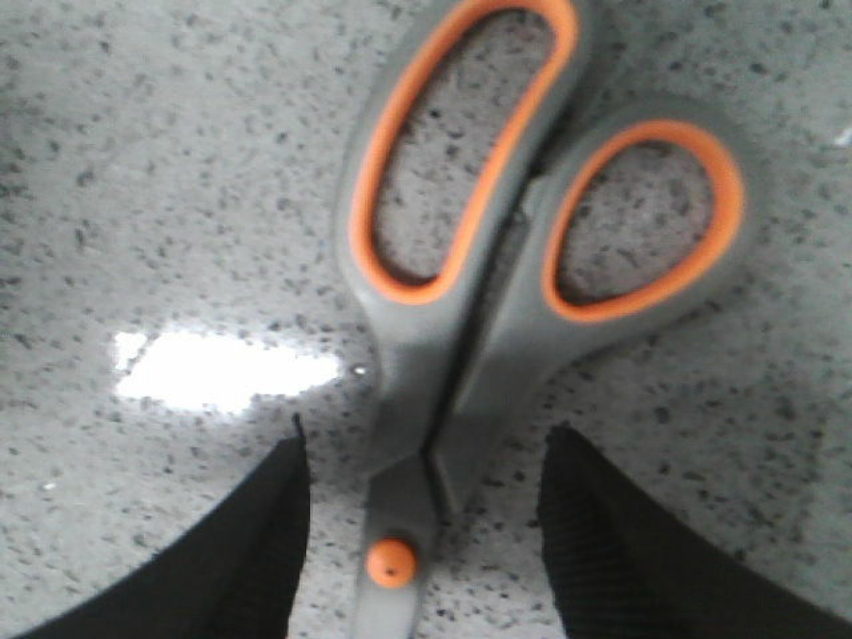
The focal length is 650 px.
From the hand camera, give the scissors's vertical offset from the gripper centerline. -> up: 0.5 centimeters
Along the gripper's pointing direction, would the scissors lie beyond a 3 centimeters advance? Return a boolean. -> false
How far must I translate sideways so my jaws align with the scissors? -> right: 0.3 centimeters
